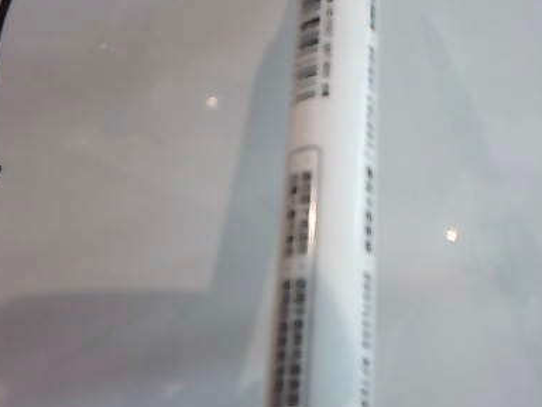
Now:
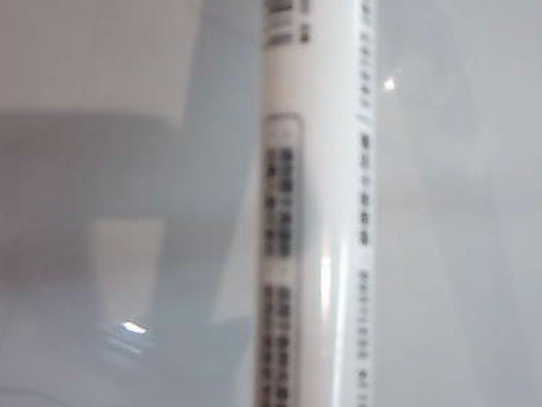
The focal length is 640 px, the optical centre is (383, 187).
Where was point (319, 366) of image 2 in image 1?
moved
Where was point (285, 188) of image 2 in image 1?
moved
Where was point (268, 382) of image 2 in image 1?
on the gripper
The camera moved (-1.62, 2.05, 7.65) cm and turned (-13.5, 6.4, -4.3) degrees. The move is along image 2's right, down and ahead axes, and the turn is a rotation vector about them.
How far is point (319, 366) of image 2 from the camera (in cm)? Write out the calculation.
Same point in image 1: it moved, so can't triangulate
Estimated depth: about 7.8 cm
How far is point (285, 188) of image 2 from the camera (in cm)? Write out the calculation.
Same point in image 1: it moved, so can't triangulate
Estimated depth: about 7.9 cm
